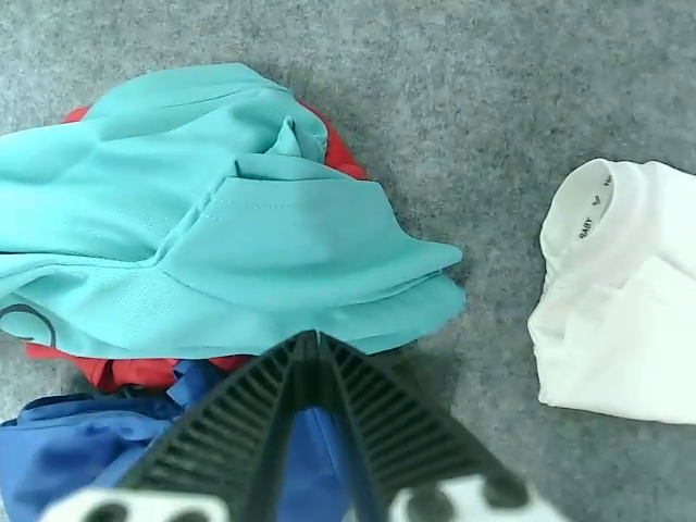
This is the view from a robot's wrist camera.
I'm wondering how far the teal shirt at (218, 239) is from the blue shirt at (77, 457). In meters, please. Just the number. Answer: 0.147
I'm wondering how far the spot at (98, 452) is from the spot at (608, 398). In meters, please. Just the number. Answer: 0.265
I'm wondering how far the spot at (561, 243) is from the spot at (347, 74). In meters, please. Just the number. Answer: 0.149
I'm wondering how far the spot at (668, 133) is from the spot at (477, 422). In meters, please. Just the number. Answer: 0.189
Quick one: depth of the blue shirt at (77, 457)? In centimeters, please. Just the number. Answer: 24.0
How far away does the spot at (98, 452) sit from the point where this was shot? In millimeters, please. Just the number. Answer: 248
